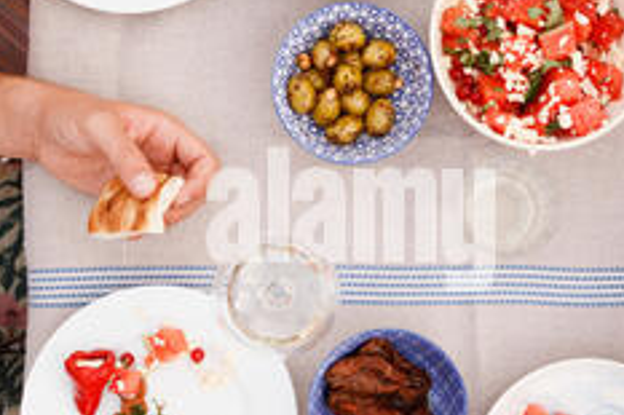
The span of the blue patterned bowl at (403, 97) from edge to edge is 0.15 m.
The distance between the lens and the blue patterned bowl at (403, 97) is 1.28 m.
